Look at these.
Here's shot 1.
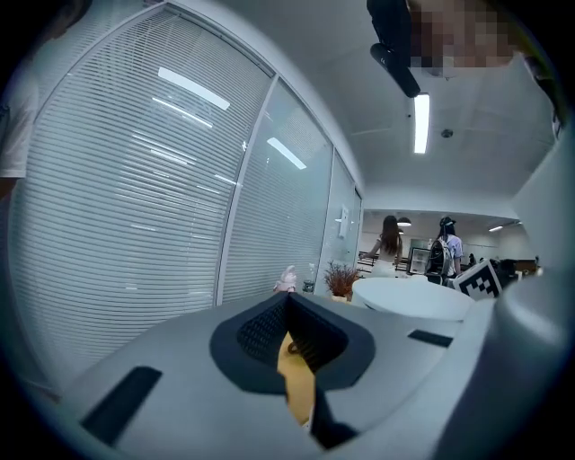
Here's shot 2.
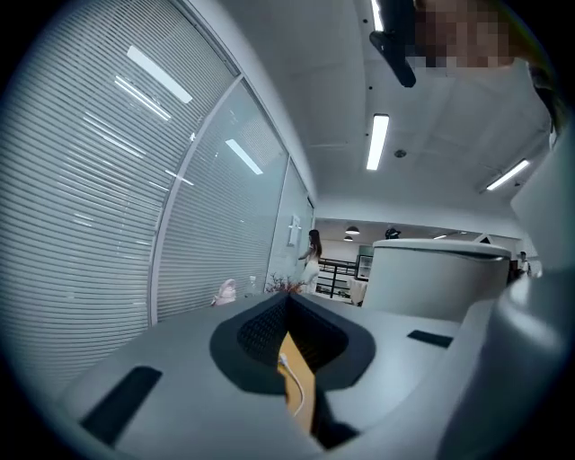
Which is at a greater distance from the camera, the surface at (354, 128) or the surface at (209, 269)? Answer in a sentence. Checking the surface at (354, 128) against the surface at (209, 269), the farther from the camera turns out to be the surface at (354, 128).
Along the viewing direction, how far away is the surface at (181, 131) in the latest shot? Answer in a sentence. The camera depth at the surface at (181, 131) in the latest shot is 1.5 ft.
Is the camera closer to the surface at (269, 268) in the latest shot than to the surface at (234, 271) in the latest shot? no
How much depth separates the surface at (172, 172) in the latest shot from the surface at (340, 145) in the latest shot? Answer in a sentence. The surface at (340, 145) in the latest shot is farther from the camera than the surface at (172, 172) in the latest shot by 6.3 ft.
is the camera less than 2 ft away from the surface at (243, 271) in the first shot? no
